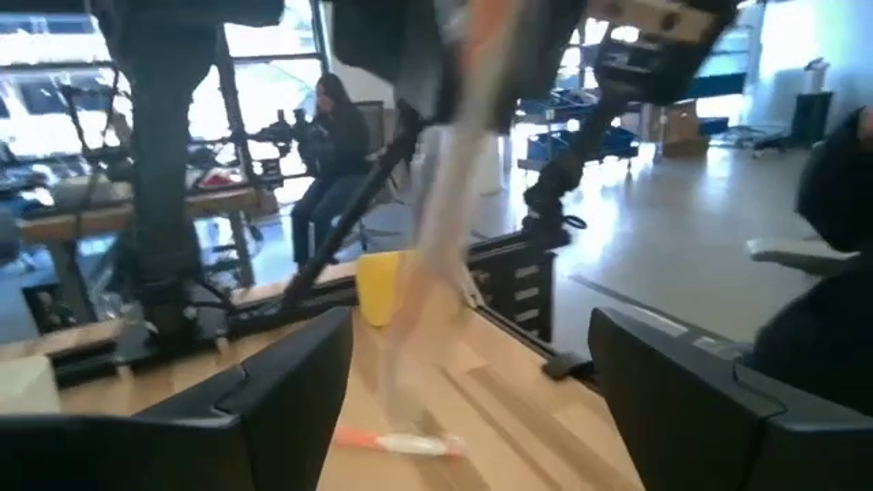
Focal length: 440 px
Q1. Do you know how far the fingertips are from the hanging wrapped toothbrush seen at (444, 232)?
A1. About 25 mm.

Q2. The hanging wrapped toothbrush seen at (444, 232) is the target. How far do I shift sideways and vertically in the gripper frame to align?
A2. Left by 9 mm / up by 22 mm.

